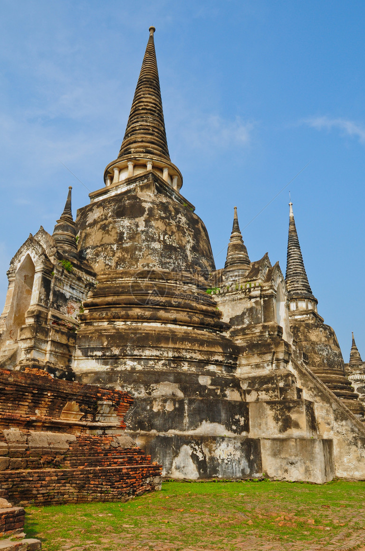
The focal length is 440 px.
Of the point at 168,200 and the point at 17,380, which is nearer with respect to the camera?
the point at 17,380

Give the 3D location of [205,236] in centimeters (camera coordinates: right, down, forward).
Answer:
(97, -160, 1845)

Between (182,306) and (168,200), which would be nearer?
(182,306)

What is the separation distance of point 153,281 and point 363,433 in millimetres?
8133

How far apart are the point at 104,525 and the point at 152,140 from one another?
17766mm

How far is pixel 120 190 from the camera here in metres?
18.4

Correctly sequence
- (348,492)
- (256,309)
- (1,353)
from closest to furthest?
1. (348,492)
2. (1,353)
3. (256,309)

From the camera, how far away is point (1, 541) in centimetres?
416

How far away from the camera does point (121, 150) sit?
20.6 metres

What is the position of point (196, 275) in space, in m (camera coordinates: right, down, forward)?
(0.54, -0.01, 16.50)

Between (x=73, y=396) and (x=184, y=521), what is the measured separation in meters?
3.29

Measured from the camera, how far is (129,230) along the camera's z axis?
52.9ft

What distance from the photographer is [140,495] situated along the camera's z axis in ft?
26.6

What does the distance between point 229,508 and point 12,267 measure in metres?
10.4

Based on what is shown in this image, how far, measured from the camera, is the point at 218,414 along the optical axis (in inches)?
467

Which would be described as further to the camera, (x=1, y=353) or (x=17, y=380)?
(x=1, y=353)

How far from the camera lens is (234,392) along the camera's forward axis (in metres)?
13.1

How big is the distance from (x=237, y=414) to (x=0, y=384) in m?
7.25

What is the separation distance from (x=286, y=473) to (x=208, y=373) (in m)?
3.42

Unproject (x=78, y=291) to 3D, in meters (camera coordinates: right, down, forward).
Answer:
(-3.40, 0.54, 14.49)

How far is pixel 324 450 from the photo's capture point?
11.9 meters

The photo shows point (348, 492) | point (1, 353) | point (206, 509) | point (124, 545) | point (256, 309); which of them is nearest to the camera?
point (124, 545)

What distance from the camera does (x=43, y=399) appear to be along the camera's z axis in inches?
309
